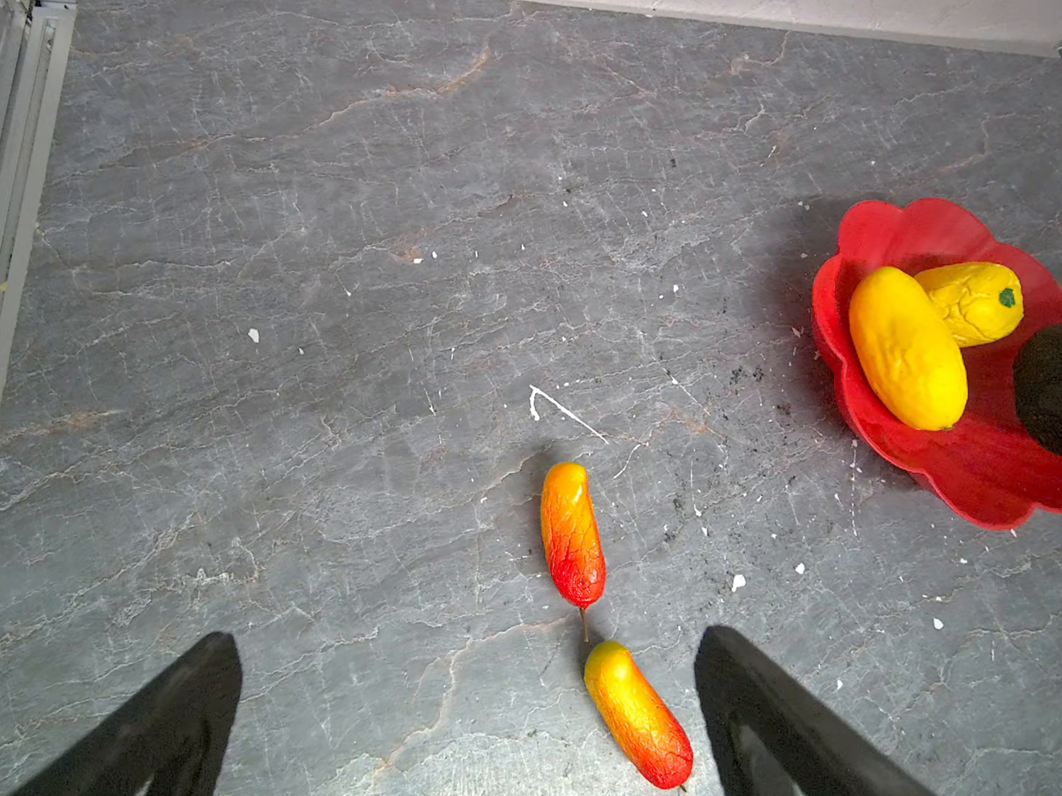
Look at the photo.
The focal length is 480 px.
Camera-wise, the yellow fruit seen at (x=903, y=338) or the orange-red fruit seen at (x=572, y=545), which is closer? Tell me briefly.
The nearer one is the orange-red fruit.
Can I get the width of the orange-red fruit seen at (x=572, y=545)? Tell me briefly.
Best guess: 35 mm.
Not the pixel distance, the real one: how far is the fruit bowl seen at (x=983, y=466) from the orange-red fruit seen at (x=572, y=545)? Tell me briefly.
Around 342 mm, point to point.
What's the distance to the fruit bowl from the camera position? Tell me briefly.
Looks like 367 mm.
